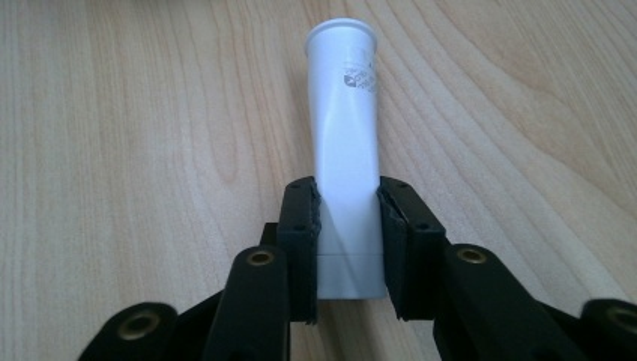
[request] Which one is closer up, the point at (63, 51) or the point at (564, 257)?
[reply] The point at (564, 257), by the look of it.
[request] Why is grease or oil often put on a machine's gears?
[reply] It reduces friction and wear between the moving teeth.
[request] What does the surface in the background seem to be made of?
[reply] Light wood or wood-look laminate
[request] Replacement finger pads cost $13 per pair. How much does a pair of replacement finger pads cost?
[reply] $13 per pair
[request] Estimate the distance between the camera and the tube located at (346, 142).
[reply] Roughly 8.3cm from the viewpoint.
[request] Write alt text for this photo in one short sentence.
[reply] A black two-fingered gripper closes around a white cylindrical object above a pale wood-grain surface.
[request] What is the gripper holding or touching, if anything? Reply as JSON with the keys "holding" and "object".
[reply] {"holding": true, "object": "white tube"}
